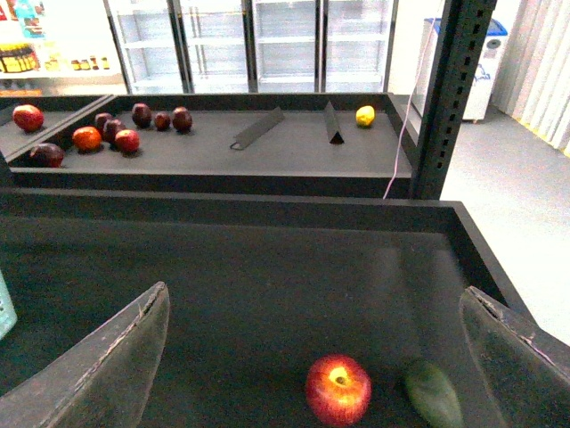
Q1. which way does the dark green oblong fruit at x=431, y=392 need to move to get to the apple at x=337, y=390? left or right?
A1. Left

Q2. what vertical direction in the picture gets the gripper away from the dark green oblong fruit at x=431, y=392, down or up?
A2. Up

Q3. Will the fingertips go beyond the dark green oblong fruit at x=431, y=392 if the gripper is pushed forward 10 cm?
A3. No

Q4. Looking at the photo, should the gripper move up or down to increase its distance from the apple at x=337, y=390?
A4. Up

